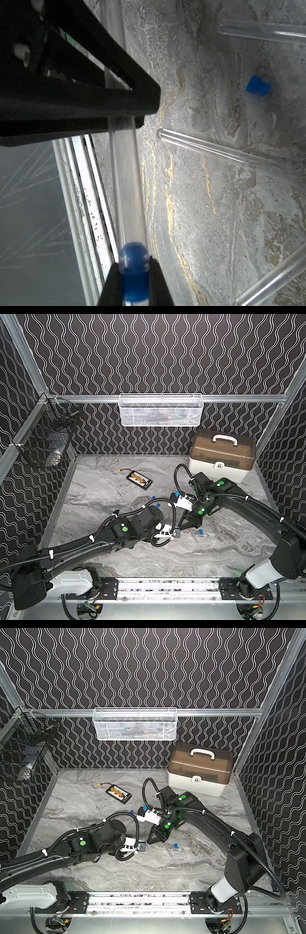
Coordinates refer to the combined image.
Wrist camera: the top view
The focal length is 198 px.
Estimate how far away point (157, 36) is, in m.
0.271
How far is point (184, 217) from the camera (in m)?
0.248
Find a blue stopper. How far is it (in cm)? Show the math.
Position in the image: (134, 276)
Endpoints: (121, 272), (149, 272)
Span in the image = 149 - 121 = 28 px
True span ≈ 1.2 cm
Distance = focal length × true span / span in the image = 198 × 1.2 / 28 = 8.5 cm
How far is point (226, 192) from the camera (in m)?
0.225
